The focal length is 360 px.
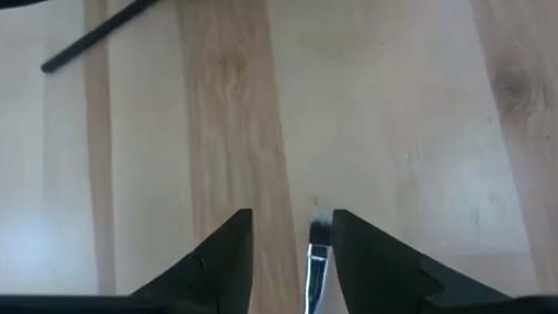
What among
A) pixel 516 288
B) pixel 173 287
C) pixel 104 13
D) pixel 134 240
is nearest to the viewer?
pixel 173 287

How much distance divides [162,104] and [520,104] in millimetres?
153

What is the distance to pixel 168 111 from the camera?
6.76 inches

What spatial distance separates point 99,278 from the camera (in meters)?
0.160

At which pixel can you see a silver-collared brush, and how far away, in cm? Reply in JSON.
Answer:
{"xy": [318, 273], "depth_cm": 14.3}

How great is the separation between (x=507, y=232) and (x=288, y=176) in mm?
83

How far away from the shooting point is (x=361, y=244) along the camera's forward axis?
3.22 inches

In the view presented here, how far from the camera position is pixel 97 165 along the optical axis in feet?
0.572

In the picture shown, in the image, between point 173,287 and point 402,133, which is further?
point 402,133

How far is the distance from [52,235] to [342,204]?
0.144m

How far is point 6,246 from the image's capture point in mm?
175

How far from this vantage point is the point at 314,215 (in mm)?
147

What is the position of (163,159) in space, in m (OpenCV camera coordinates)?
(-0.055, 0.001, 0.166)

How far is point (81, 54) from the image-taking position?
190 millimetres

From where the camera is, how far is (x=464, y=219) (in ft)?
0.442

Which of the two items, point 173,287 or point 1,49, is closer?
point 173,287

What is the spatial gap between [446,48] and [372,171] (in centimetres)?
5.9

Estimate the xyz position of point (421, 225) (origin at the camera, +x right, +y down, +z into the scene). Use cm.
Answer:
(5.4, 2.6, 13.7)
